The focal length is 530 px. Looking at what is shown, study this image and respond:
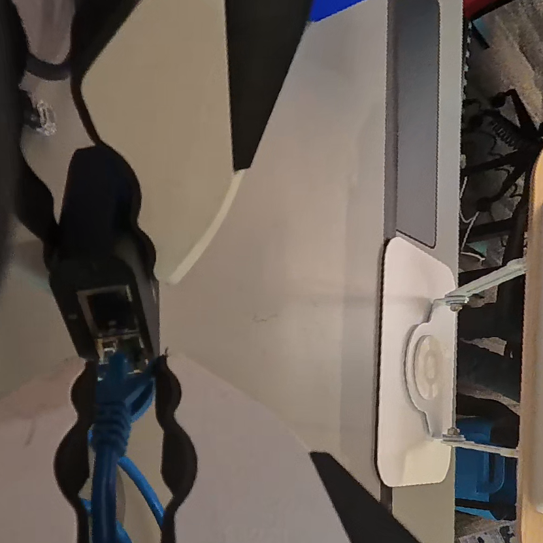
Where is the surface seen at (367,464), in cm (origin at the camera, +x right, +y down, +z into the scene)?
(7.9, 16.6, 46.3)

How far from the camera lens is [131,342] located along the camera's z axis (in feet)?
0.452

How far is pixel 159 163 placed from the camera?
11.7 centimetres

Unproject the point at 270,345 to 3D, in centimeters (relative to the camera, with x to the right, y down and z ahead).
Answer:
(-0.3, 5.2, 37.2)

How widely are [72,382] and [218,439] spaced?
0.034 m

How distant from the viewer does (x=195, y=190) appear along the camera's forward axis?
12.5 centimetres

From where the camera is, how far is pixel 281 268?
0.395 metres

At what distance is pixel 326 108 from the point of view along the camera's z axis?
0.472m

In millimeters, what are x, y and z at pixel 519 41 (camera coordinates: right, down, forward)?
(1269, -1188, 3828)

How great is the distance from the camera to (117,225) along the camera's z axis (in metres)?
0.130

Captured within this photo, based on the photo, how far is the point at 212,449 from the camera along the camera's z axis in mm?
91

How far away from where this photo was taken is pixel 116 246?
12.4cm

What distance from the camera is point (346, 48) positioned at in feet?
1.672
